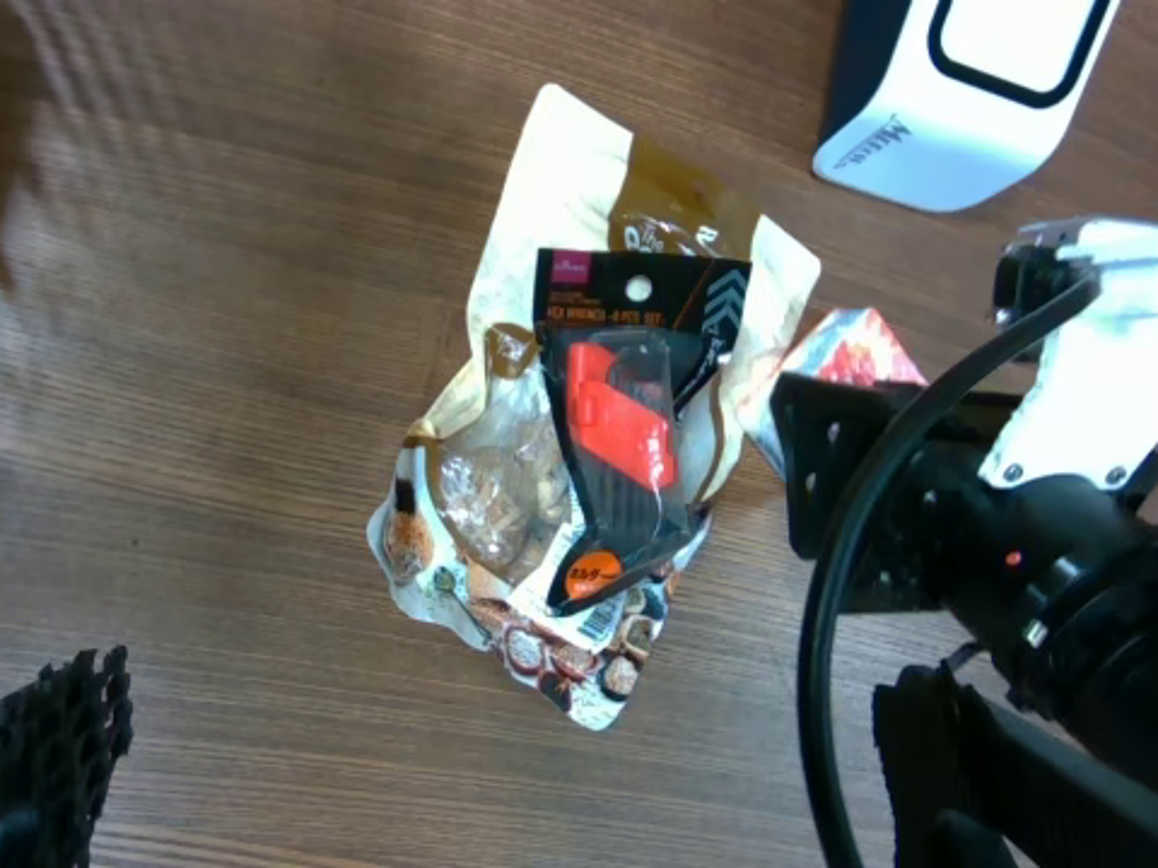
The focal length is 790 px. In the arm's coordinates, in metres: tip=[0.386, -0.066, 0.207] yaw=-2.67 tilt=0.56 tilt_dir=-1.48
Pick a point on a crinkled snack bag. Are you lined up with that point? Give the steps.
Crinkled snack bag: pixel (481, 522)
Going straight down, the gripper lands at: (363, 555)
Offset right in the image ≈ 0.041 m
Offset up in the image ≈ 0.014 m
Image right, in the arm's axes = (cos(yaw), sin(yaw)) = (cos(-2.67), sin(-2.67)) = (-0.891, -0.454)
Image up, in the arm's axes = (-sin(yaw), cos(yaw)) = (0.454, -0.891)
Move = offset right × image right + offset up × image up = 0.041 × (-0.891, -0.454) + 0.014 × (0.454, -0.891) = (-0.030, -0.031) m
Target = tip + move = (0.386, -0.066) + (-0.030, -0.031) = (0.356, -0.097) m
Length of the move = √((-0.030)² + (-0.031)²) = 0.043 m
Lined up (within 0.02 m)? 0.043 ≥ 0.02, so no
